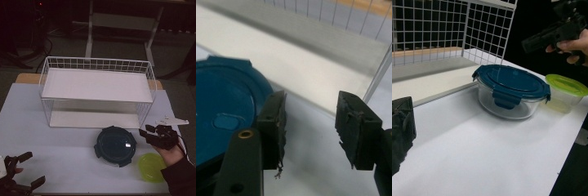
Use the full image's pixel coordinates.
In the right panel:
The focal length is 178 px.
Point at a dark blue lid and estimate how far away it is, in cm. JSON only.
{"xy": [510, 83], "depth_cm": 33.8}
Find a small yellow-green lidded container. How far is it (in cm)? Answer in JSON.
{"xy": [565, 83], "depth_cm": 43.5}
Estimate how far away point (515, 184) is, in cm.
22.6
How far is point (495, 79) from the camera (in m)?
0.334
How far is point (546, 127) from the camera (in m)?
0.354
